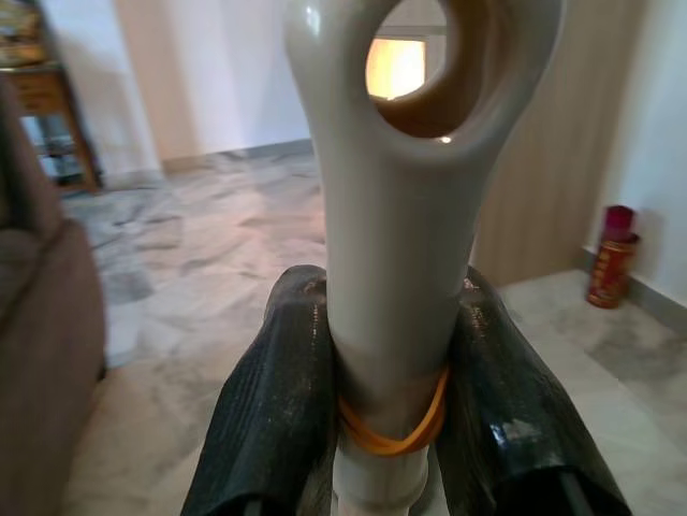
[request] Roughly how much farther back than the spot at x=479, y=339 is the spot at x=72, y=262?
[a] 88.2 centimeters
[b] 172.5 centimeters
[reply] [a]
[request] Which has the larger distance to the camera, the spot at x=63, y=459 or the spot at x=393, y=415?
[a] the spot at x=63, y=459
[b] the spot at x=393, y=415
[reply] [a]
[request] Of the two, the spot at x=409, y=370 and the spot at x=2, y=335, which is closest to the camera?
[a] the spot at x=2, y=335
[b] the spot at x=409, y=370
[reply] [b]
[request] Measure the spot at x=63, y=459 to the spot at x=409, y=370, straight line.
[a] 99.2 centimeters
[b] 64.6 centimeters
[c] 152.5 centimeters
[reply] [a]
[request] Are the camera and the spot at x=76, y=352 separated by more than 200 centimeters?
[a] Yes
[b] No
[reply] [b]
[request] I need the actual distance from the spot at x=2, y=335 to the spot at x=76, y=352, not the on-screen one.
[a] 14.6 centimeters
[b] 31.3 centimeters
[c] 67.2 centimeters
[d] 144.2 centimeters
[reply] [a]
